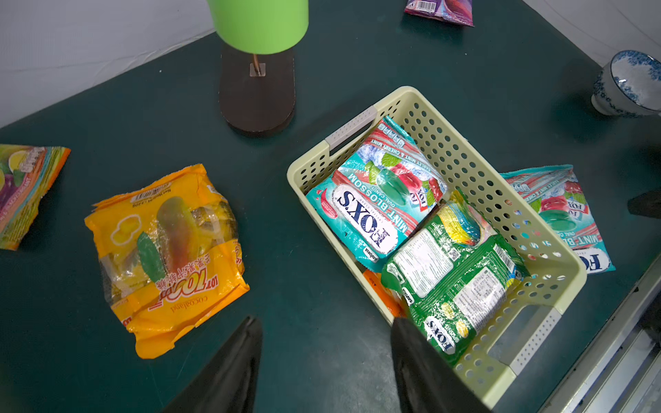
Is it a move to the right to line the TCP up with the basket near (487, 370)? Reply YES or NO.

YES.

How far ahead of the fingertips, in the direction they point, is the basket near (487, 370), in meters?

Close to 0.071 meters.

